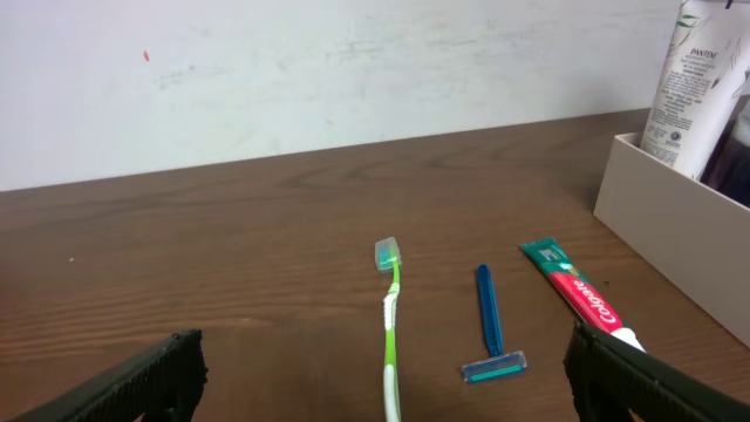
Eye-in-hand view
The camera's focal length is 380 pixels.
How far is the toothpaste tube laterally from where the fingertips are? Measure in m. Answer in JSON. Positive means left. Answer: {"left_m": -0.153}
What's the z-distance of the green-handled toothbrush from the camera? Measure in m. Answer in JSON. Answer: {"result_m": 0.375}
Estimate how far from the lens the toothpaste tube is. Measure in m. Answer in JSON. Answer: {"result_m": 0.351}
